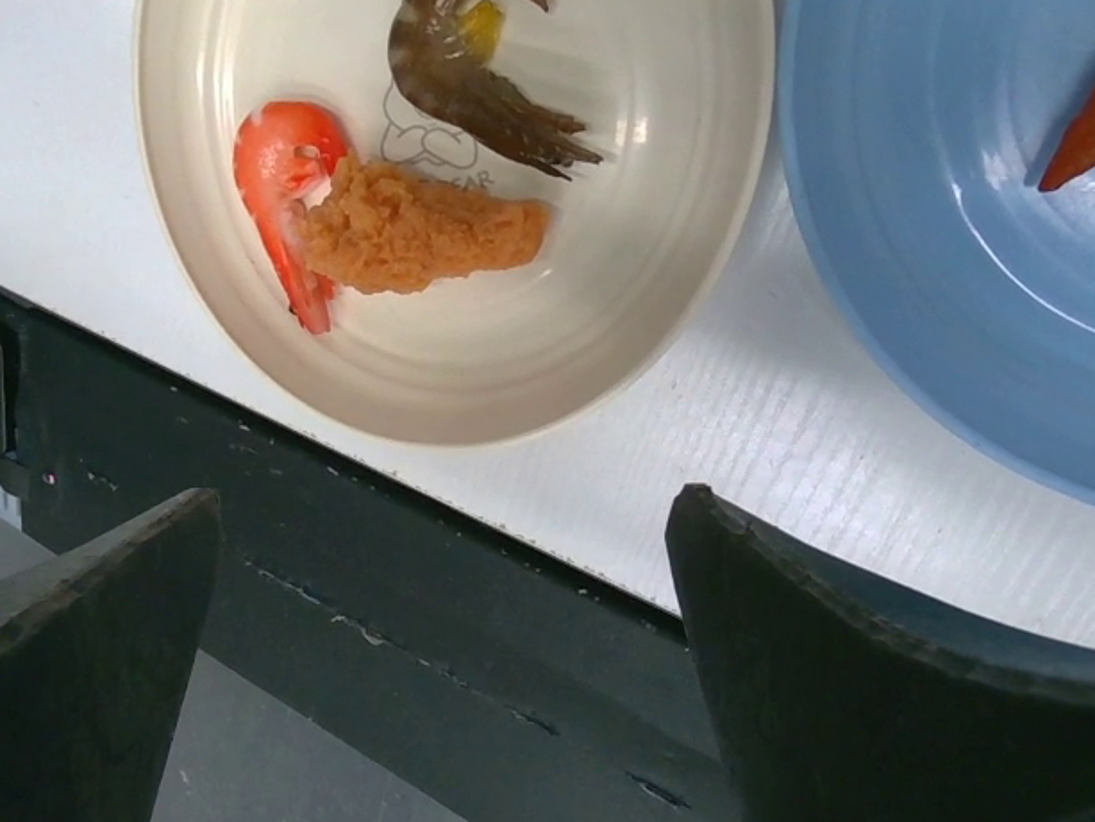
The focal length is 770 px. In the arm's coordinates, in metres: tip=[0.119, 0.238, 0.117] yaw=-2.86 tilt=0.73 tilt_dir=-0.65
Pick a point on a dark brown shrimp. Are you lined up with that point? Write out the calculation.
Dark brown shrimp: at (447, 81)
Where the gripper would land if it went straight down: (578, 396)
Gap right in the picture ≈ -0.046 m
Gap up in the picture ≈ 0.084 m
Picture right, in the arm's axes = (cos(yaw), sin(yaw)) = (cos(-2.86), sin(-2.86)) = (-0.961, -0.278)
Picture up, in the arm's axes = (-sin(yaw), cos(yaw)) = (0.278, -0.961)
Move = gap right × picture right + gap up × picture up = -0.046 × (-0.961, -0.278) + 0.084 × (0.278, -0.961) = (0.068, -0.068) m
New position = tip + move = (0.119, 0.238) + (0.068, -0.068) = (0.187, 0.170) m
Length of the move = √(0.068² + (-0.068)²) = 0.096 m
Lined up (within 0.02 m)? 0.096 ≥ 0.02, so no
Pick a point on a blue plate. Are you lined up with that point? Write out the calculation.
Blue plate: at (1020, 293)
Where the gripper would land if it went straight down: (578, 396)
Gap right in the picture ≈ 0.099 m
Gap up in the picture ≈ 0.033 m
Picture right, in the arm's axes = (cos(yaw), sin(yaw)) = (cos(-2.86), sin(-2.86)) = (-0.961, -0.278)
Picture up, in the arm's axes = (-sin(yaw), cos(yaw)) = (0.278, -0.961)
Move = gap right × picture right + gap up × picture up = 0.099 × (-0.961, -0.278) + 0.033 × (0.278, -0.961) = (-0.086, -0.059) m
New position = tip + move = (0.119, 0.238) + (-0.086, -0.059) = (0.033, 0.179) m
Length of the move = √((-0.086)² + (-0.059)²) = 0.104 m
Lined up (within 0.02 m)? 0.104 ≥ 0.02, so no
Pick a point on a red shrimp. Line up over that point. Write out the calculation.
Red shrimp: at (290, 138)
Where the gripper would land if it went straight down: (578, 396)
Gap right in the picture ≈ -0.104 m
Gap up in the picture ≈ 0.070 m
Picture right, in the arm's axes = (cos(yaw), sin(yaw)) = (cos(-2.86), sin(-2.86)) = (-0.961, -0.278)
Picture up, in the arm's axes = (-sin(yaw), cos(yaw)) = (0.278, -0.961)
Move = gap right × picture right + gap up × picture up = -0.104 × (-0.961, -0.278) + 0.070 × (0.278, -0.961) = (0.119, -0.038) m
New position = tip + move = (0.119, 0.238) + (0.119, -0.038) = (0.238, 0.200) m
Length of the move = √(0.119² + (-0.038)²) = 0.125 m
Already lined up (within 0.02 m)? 0.125 ≥ 0.02, so no
